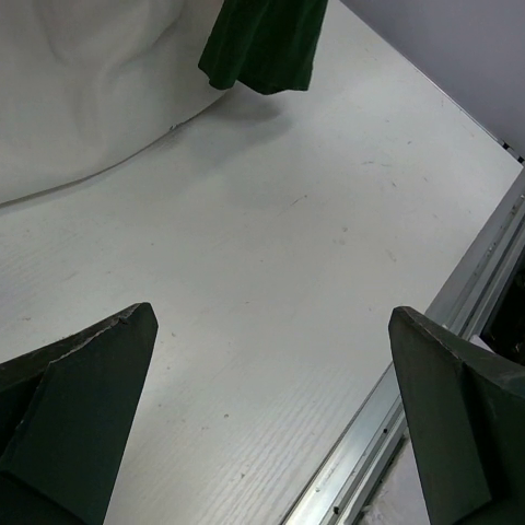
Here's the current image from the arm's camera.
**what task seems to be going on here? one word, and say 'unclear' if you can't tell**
unclear

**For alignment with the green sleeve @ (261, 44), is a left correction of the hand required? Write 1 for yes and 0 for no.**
1

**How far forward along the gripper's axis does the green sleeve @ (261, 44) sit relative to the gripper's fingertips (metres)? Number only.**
0.275

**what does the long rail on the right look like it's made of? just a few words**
silvery metal, maybe aluminium

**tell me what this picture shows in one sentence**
two dark gripper fingers are over a mostly bare, scuffed white surface, with something white and curved and a piece of dark green fabric at the top.

